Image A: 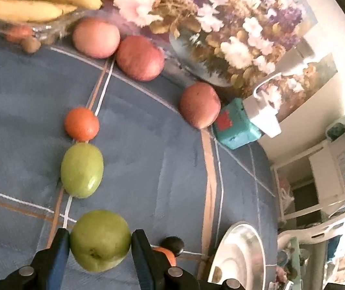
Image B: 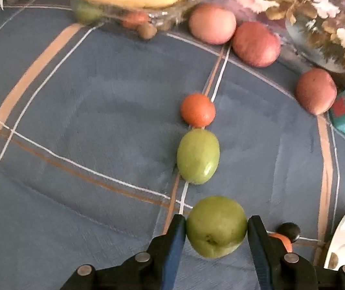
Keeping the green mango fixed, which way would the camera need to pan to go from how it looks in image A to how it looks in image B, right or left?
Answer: left
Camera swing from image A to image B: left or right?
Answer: left
